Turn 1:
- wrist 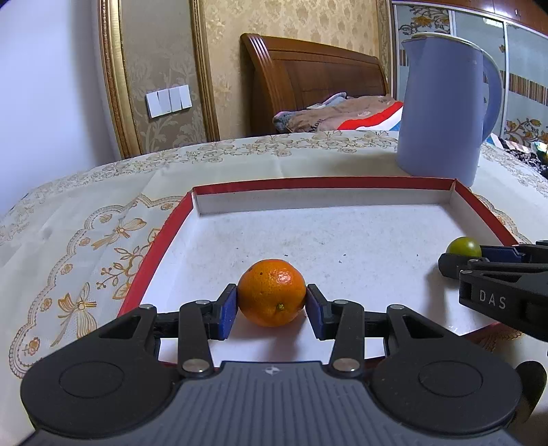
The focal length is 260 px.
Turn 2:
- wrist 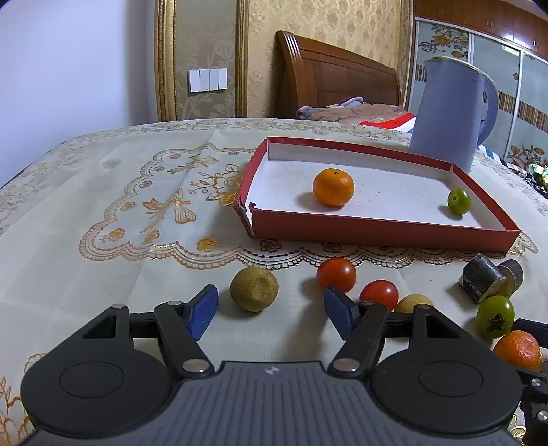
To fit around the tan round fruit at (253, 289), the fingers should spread 1.2 inches.
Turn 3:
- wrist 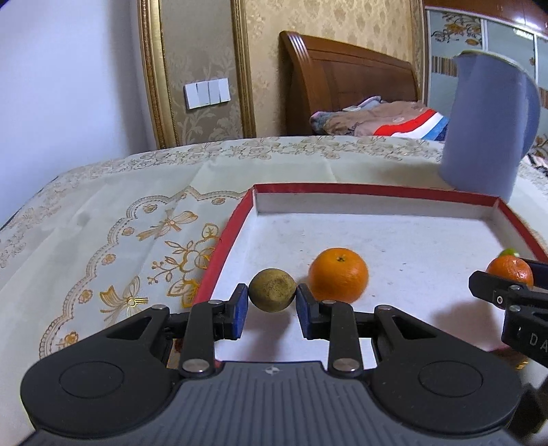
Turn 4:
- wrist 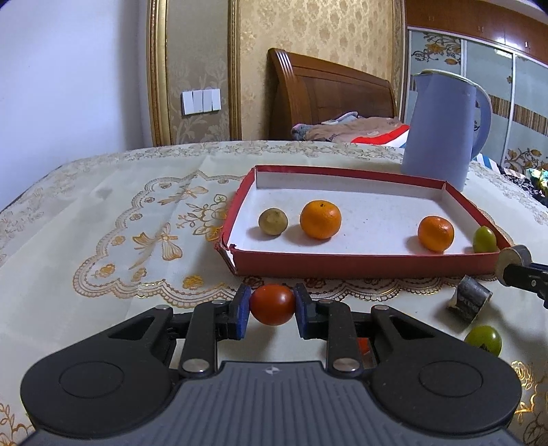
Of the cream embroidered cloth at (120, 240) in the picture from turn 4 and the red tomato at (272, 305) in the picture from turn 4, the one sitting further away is the cream embroidered cloth.
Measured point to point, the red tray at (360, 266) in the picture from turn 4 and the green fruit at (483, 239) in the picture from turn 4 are 7.0 inches apart.
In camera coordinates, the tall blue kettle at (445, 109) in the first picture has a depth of 10.6 inches.
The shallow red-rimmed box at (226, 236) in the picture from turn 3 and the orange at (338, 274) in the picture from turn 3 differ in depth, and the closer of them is the orange.
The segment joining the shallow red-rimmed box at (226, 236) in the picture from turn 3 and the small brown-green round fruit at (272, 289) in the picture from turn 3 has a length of 3.1 inches.
